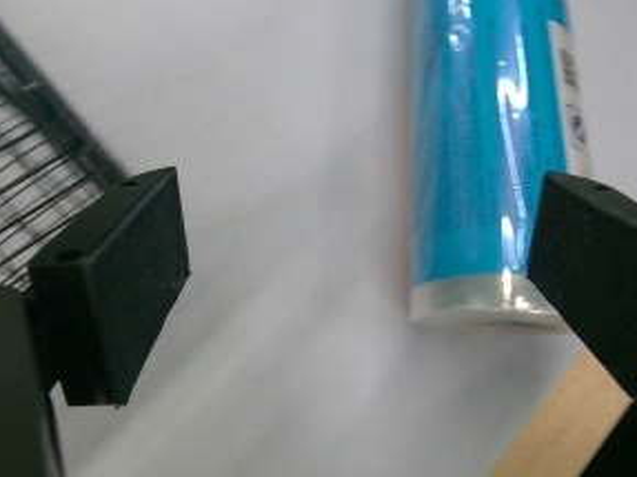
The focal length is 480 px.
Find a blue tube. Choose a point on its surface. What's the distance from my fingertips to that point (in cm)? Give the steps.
Where the fingertips would meet: at (370, 238), depth ≈ 11.2 cm
Blue tube: at (491, 134), depth ≈ 15.2 cm
Ahead = object depth - fingertip depth = 15.2 - 11.2 = 4.0 cm
Right of the fingertips ≈ 4.2 cm
Down from the fingertips ≈ -3.1 cm
Total distance = √(ahead² + right² + down²) = √(4.0² + 4.2² + (-3.1)²) = 6.6 cm
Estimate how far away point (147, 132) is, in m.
0.20
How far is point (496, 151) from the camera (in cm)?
15.0
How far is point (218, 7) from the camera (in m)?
0.22
